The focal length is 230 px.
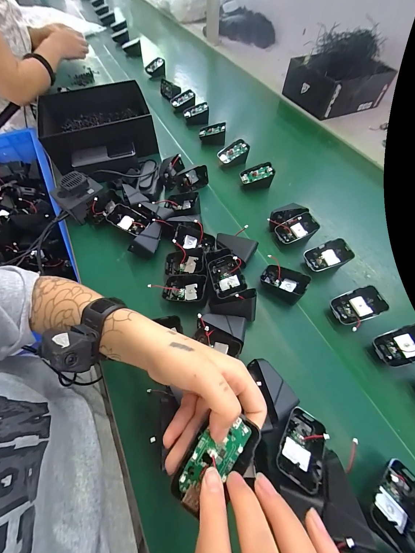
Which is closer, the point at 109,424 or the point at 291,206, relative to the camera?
the point at 109,424

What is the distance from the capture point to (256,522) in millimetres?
128

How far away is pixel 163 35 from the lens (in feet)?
4.188

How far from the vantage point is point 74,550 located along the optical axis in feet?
0.750

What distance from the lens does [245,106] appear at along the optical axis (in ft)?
3.462

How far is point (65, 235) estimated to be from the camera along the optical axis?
0.460 meters

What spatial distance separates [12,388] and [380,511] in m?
0.374

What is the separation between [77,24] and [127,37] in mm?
209

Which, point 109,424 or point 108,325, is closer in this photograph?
point 108,325

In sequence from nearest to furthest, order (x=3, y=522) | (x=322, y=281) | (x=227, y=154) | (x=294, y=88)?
(x=3, y=522)
(x=322, y=281)
(x=227, y=154)
(x=294, y=88)

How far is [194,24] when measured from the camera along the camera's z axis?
4.171 ft

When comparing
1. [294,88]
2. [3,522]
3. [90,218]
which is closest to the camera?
[3,522]

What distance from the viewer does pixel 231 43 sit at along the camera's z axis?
1097 mm

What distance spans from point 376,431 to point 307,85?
0.853 metres

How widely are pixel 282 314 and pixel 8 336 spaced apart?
0.352 m

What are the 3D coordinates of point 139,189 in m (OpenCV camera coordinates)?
(-0.137, -0.175, 0.460)

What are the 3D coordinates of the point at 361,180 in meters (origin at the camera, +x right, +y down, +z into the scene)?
(0.433, -0.270, 0.651)

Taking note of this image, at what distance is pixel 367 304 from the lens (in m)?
0.347

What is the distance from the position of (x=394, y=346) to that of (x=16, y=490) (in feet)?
1.437

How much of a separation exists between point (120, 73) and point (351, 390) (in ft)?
3.941

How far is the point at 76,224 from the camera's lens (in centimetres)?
45.4

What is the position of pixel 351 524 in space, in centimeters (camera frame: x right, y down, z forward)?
(13.1, 22.6, 21.4)

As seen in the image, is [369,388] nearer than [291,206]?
Yes
